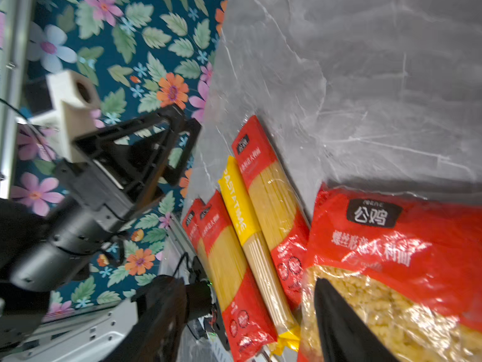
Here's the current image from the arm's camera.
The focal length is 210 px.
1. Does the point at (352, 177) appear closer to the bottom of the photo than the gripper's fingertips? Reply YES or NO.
NO.
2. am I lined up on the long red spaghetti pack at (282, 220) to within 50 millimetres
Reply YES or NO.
NO
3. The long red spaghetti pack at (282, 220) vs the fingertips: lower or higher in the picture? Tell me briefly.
In the picture, the long red spaghetti pack at (282, 220) appears higher than the fingertips.
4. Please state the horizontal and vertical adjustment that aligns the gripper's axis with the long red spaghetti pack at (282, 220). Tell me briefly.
You'd move 57 millimetres right and 113 millimetres down.
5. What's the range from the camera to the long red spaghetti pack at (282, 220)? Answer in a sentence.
The depth of the long red spaghetti pack at (282, 220) is 313 millimetres.
